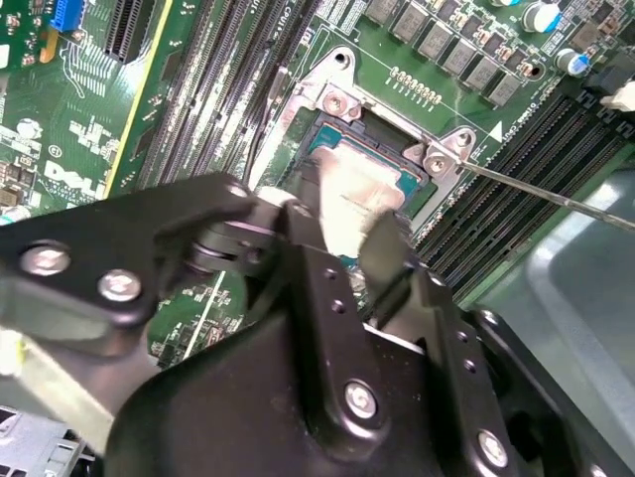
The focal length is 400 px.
Prompt: From where the camera stands, is pixel (467, 328) or pixel (91, 110) closer?
Response: pixel (467, 328)

Prompt: From where the camera stands, is pixel (507, 361) or pixel (522, 291) closer?
Response: pixel (507, 361)

Prompt: From where the camera stands, is pixel (525, 381) or pixel (395, 97) closer?
Response: pixel (525, 381)

Prompt: how far is it pixel (72, 38) to pixel (507, 361)
Report lengths in mm.
Response: 171 millimetres

Prompt: Find the depth of pixel (72, 38). Report lengths in mm.
Response: 135 millimetres

Prompt: Let me check the distance from pixel (395, 97) to pixel (91, 110). Report lengths in mm.
Response: 115 millimetres

